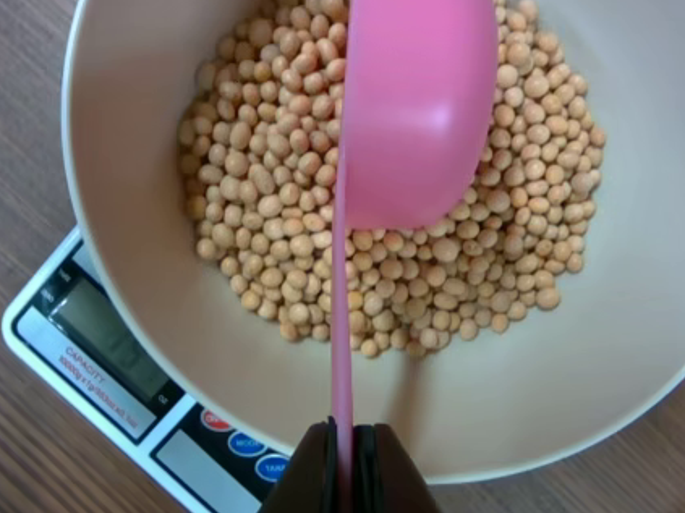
Camera distance of the spot at (413,395)?
A) 24.5 centimetres
B) 15.3 centimetres
=> B
What's farther from the viewpoint: the spot at (81,209) or the spot at (52,479)?
A) the spot at (52,479)
B) the spot at (81,209)
=> A
For this image, determine the depth of the spot at (88,148).
A) 12.1 centimetres
B) 6.8 centimetres
=> A
depth from camera for the spot at (331,70)
A) 22.3 centimetres
B) 15.9 centimetres
=> B
